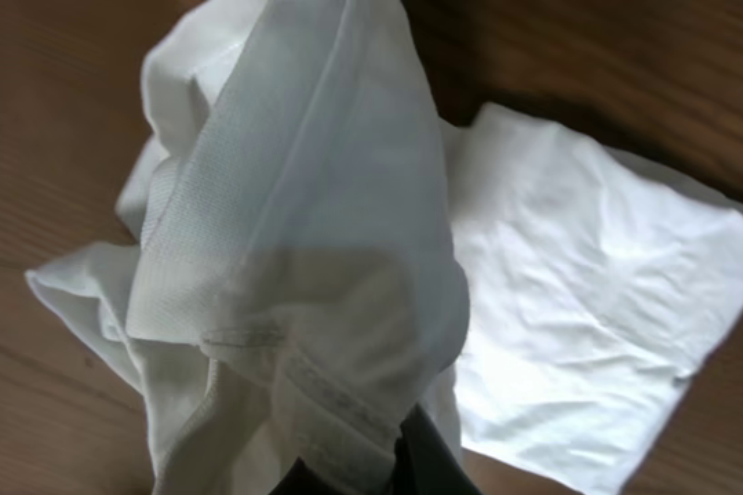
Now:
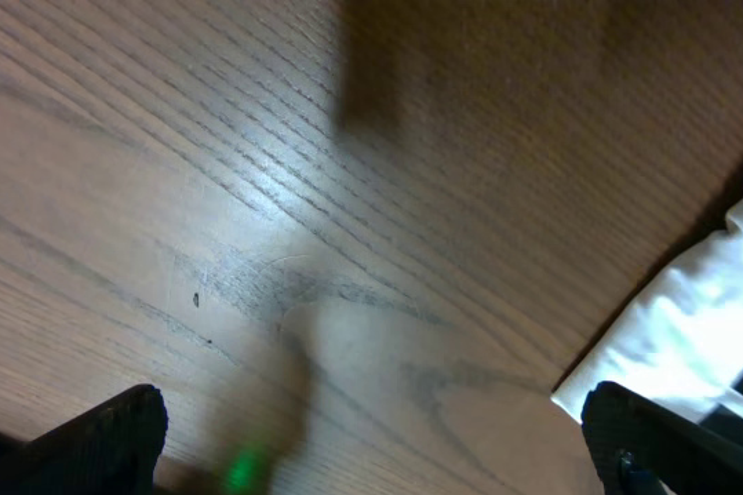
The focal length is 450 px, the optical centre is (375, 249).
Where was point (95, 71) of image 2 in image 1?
[8, 232]
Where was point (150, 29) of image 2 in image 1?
[32, 204]
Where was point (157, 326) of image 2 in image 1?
[67, 388]
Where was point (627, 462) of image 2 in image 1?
on the gripper
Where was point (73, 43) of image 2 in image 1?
out of view
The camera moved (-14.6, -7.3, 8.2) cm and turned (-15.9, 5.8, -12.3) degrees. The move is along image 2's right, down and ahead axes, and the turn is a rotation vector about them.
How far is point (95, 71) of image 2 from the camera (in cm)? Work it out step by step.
Match in image 1: (8, 232)
Lens distortion: small
Corrected for the turn = (8, 232) rotated by (15.9, -5.8, 12.3) degrees = (-81, -6)
Parallax in x = -81 - 95 = -176 px
Pixels from centre = -81 - 375 = -456 px
Depth = (focal length · move right - pixels from centre · move ahead) / parallax = (450 · (-14.6) - (-456) · 8.2) / (-176) = (-6570 - (-3739.2)) / (-176) = -2830.8 / (-176) = 16.1 cm
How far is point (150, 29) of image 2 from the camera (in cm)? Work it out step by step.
Match in image 1: (32, 204)
Lens distortion: small
Corrected for the turn = (32, 204) rotated by (15.9, -5.8, 12.3) degrees = (-51, -35)
Parallax in x = -51 - 150 = -201 px
Pixels from centre = -51 - 375 = -426 px
Depth = (focal length · move right - pixels from centre · move ahead) / parallax = (450 · (-14.6) - (-426) · 8.2) / (-201) = (-6570 - (-3493.2)) / (-201) = -3076.8 / (-201) = 15.3 cm
